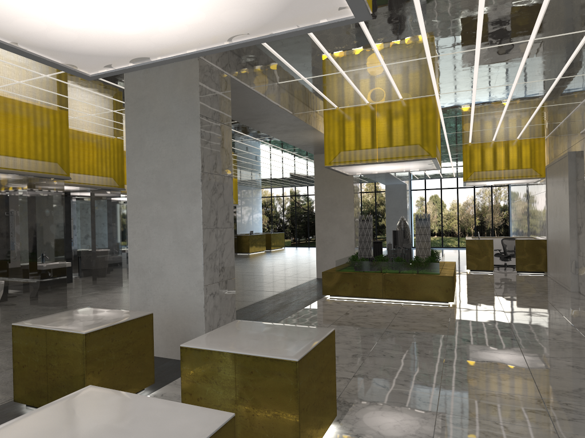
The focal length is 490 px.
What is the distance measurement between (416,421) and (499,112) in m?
14.0

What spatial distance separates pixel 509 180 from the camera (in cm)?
2469

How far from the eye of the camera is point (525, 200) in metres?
32.8

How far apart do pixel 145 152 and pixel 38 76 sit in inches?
153

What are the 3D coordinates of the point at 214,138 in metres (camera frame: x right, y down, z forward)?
(-1.41, -1.49, 8.96)

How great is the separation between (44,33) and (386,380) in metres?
6.76

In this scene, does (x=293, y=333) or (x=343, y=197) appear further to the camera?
(x=343, y=197)

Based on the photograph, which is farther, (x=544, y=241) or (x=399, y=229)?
(x=544, y=241)

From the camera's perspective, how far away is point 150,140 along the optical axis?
8726mm

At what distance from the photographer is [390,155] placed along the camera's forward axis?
50.3 feet

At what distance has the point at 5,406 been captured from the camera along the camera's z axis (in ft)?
19.3

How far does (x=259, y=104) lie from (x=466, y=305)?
8197 mm

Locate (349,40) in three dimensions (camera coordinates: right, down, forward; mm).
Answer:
(1037, -3407, 9911)

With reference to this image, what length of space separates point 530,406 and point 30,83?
11265 mm

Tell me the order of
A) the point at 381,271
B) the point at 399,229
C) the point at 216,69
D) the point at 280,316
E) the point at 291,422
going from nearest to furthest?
1. the point at 291,422
2. the point at 216,69
3. the point at 280,316
4. the point at 381,271
5. the point at 399,229

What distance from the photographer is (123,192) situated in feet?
69.0

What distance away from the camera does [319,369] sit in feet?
17.9

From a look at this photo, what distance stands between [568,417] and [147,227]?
6593mm

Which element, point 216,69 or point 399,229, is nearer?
point 216,69

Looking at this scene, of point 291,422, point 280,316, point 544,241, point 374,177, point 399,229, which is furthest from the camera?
point 374,177

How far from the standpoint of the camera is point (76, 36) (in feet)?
13.3

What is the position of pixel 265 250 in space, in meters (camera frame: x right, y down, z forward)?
(-2.41, 2.77, 42.87)

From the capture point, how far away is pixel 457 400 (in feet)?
23.9
